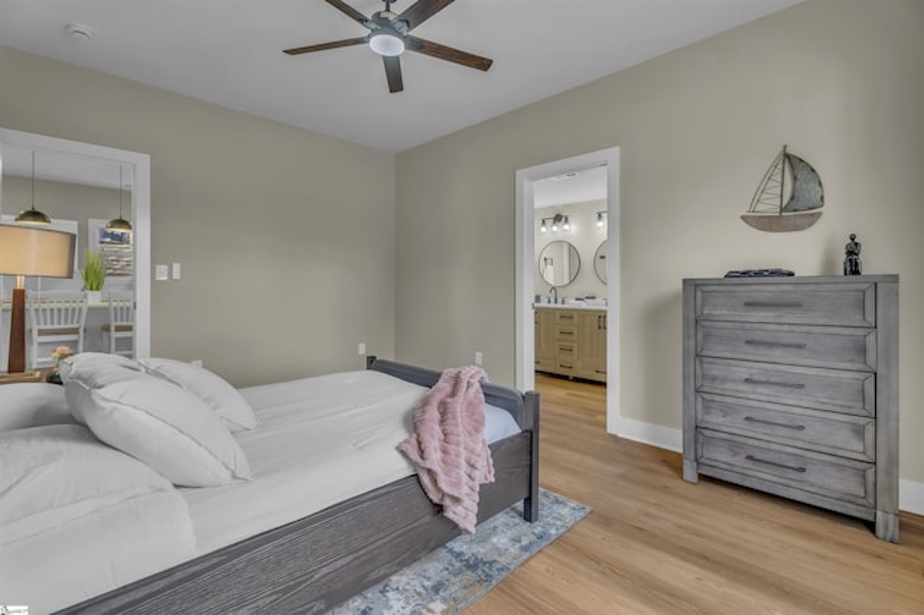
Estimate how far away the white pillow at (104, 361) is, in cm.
140.1
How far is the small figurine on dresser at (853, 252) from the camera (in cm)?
211.1
